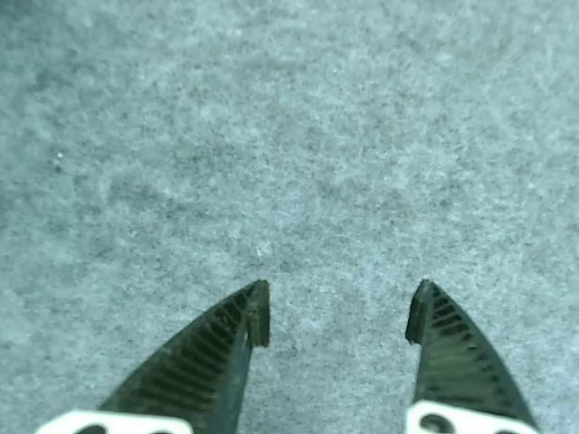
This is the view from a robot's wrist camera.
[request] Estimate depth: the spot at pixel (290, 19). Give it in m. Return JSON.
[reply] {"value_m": 0.126}
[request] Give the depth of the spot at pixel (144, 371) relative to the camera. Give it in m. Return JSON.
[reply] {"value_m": 0.086}
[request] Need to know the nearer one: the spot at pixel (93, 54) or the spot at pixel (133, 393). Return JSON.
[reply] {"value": "spot at pixel (133, 393)"}
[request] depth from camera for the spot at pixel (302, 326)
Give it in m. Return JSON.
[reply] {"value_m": 0.138}
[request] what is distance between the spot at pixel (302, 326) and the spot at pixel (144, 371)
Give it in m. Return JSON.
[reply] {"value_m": 0.062}
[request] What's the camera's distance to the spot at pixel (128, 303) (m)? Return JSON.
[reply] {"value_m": 0.129}
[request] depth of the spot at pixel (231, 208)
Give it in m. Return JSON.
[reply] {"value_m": 0.130}
